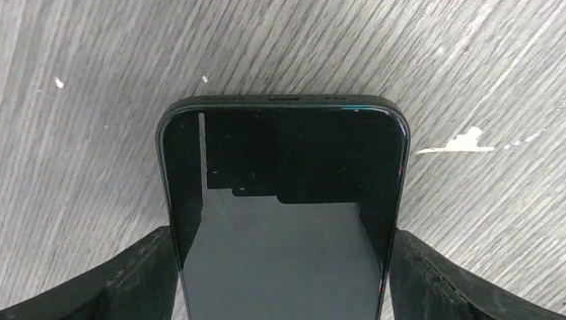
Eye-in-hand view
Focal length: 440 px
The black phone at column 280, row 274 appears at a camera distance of 14.6 centimetres.
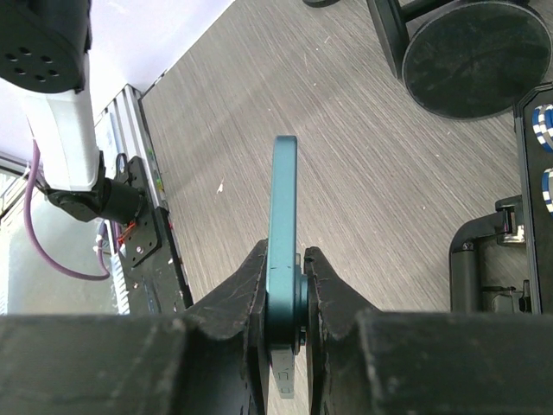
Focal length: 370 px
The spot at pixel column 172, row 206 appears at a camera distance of 58.4 centimetres.
